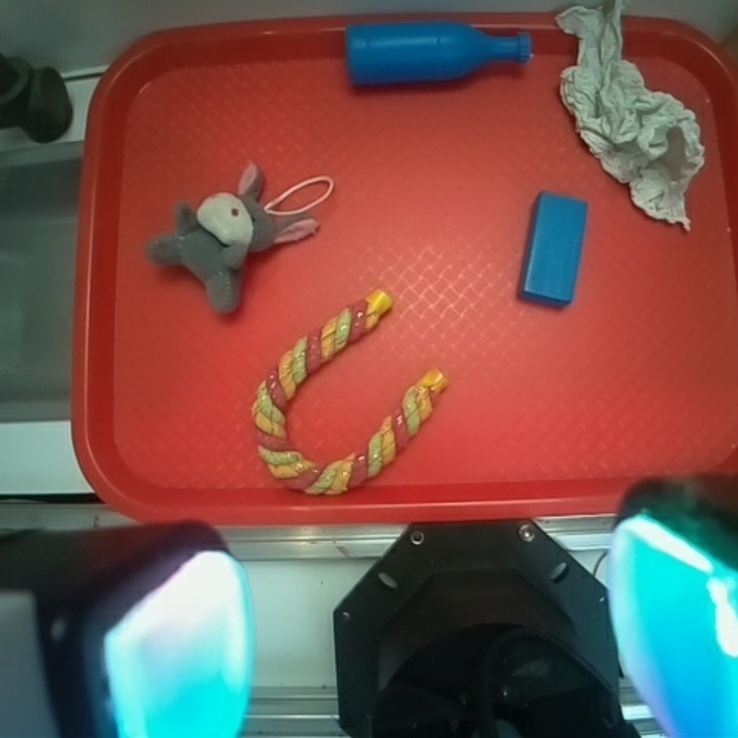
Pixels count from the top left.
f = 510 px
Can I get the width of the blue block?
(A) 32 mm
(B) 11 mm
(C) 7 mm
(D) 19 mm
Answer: (A)
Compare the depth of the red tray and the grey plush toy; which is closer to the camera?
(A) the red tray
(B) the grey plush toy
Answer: (B)
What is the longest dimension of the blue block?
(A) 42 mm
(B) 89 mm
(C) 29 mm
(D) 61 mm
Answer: (D)
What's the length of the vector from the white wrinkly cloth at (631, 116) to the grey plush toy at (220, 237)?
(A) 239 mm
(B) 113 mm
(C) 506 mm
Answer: (A)
